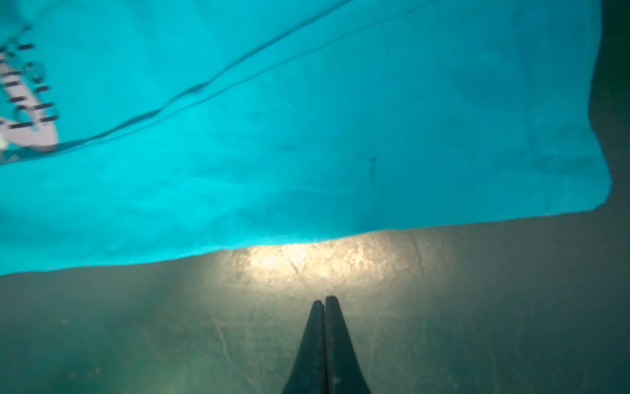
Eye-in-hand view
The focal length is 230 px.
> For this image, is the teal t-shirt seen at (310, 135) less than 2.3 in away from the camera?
no
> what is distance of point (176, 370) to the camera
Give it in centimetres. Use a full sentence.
Looking through the camera, point (176, 370) is about 18.5 cm away.
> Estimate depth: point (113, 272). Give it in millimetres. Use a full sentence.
The range from the camera to point (113, 272) is 167 mm.
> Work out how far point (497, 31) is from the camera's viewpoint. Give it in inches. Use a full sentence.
Looking through the camera, point (497, 31) is about 3.7 in away.
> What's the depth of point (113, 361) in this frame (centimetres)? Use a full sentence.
The depth of point (113, 361) is 19.4 cm.
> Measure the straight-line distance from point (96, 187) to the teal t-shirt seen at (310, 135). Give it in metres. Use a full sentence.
Point (96, 187) and the teal t-shirt seen at (310, 135) are 0.137 m apart.
